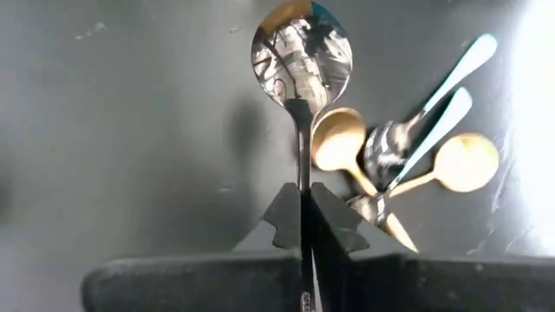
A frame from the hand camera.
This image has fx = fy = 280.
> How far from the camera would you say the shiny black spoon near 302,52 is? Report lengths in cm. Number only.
9.6
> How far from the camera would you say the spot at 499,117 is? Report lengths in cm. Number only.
22.7
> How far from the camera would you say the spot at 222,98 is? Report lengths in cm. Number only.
18.2
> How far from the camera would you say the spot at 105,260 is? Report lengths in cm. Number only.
15.7
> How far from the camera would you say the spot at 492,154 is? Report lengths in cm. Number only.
22.0
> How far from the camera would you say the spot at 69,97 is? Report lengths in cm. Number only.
16.3
